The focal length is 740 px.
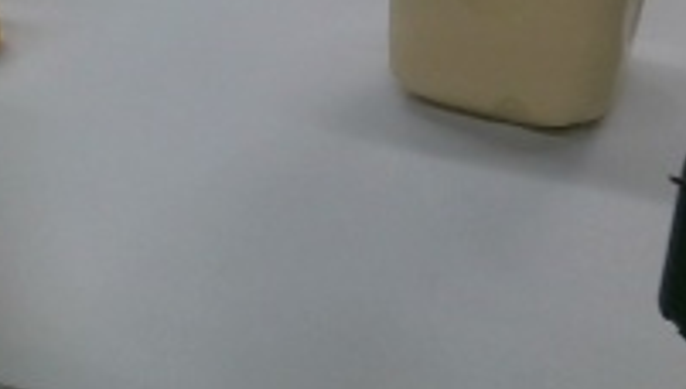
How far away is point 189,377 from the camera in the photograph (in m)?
0.194

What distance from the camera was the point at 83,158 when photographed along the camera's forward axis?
0.876ft

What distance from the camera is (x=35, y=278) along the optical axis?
0.220 m

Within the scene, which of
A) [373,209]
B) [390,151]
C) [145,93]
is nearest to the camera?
[373,209]

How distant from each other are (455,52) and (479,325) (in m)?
0.105

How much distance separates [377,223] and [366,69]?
98mm

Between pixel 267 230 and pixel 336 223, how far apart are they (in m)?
0.022

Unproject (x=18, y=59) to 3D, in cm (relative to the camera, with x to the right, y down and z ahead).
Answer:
(-15.2, -6.3, 32.7)

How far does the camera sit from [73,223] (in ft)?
0.785

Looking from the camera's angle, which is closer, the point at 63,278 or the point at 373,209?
the point at 63,278

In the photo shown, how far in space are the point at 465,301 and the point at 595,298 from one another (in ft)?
0.114

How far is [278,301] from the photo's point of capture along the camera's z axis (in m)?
0.215

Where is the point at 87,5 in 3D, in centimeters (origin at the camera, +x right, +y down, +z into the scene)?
(-13.6, -10.0, 37.3)

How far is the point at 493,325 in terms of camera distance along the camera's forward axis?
21.0cm

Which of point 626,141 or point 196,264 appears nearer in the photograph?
point 196,264

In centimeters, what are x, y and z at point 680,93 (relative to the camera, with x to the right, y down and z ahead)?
(12.7, -3.9, 30.0)

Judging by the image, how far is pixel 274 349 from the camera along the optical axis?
202 millimetres

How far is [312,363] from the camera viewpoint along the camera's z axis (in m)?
0.199

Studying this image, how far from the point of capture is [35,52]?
333 millimetres

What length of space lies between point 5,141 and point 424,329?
177 millimetres

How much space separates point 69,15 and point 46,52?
4.0 centimetres

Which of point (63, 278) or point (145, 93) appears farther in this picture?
point (145, 93)

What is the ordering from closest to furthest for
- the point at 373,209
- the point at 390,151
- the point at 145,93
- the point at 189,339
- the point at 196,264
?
the point at 189,339 < the point at 196,264 < the point at 373,209 < the point at 390,151 < the point at 145,93
